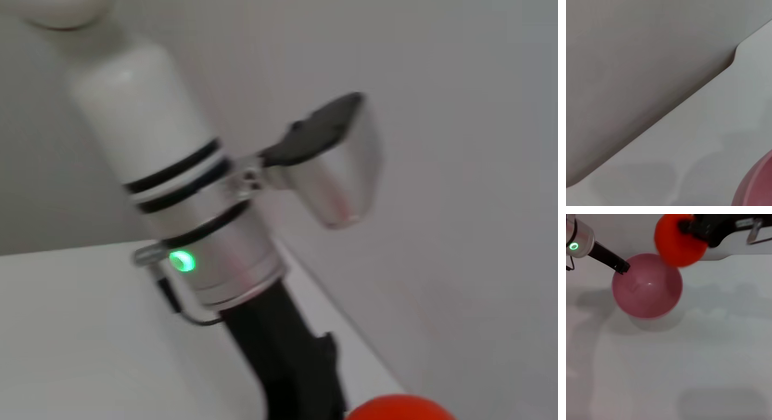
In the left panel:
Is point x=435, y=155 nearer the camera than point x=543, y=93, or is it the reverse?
point x=543, y=93

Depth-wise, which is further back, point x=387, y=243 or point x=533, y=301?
point x=387, y=243

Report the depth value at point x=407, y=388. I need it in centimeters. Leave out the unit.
62.2

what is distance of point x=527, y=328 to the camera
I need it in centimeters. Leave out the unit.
47.9

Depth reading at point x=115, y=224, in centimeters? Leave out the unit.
107.5

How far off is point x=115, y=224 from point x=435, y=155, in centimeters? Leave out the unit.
71.6

